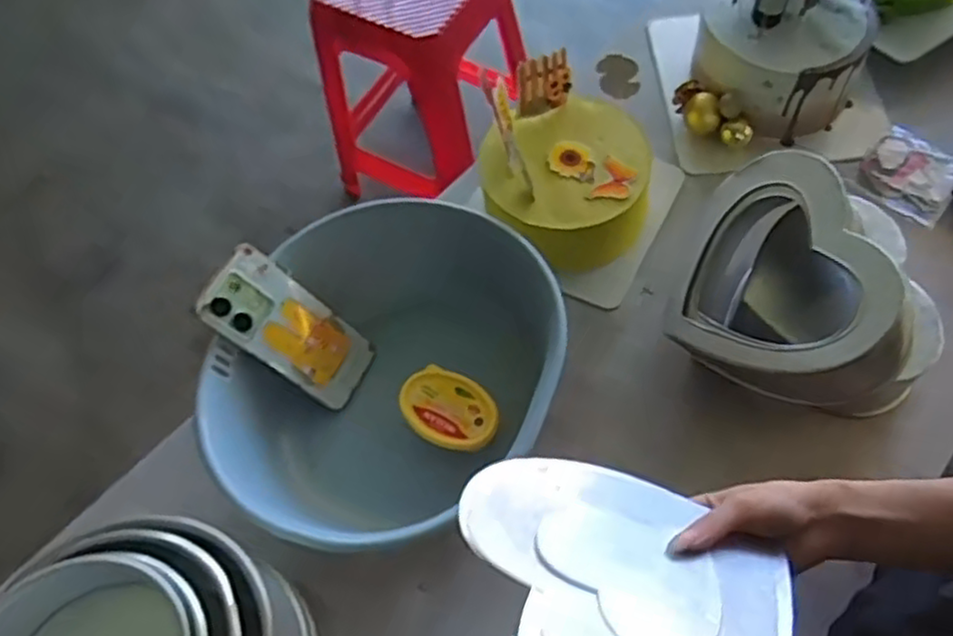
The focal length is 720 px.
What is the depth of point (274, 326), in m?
0.65
